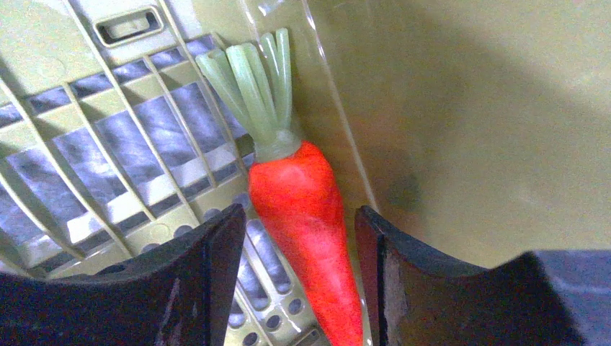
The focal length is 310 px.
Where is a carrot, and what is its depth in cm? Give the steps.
Position in the image: (295, 197)
Endpoints: (255, 208), (335, 182)
Size in the image = √((335 − 255)² + (208 − 182)²) = 84 px
True size ≈ 3.9 cm
Depth = focal length × true size ÷ size in the image = 310 × 3.9 ÷ 84 = 14.4 cm
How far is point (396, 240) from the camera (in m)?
0.094
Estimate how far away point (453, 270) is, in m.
0.068
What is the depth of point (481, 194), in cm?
10.2
